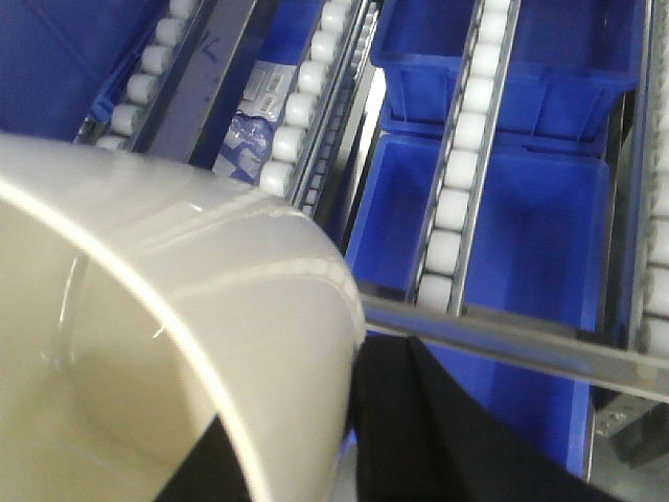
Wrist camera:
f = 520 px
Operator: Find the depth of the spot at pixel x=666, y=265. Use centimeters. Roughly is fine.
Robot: 35
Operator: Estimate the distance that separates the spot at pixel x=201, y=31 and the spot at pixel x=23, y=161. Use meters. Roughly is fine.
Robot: 0.44
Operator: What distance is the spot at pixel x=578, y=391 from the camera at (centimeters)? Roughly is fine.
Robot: 64
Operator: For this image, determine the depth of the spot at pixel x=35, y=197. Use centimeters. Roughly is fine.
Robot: 7
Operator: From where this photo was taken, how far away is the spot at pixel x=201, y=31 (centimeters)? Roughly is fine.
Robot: 48
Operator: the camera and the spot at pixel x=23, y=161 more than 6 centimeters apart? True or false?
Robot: true
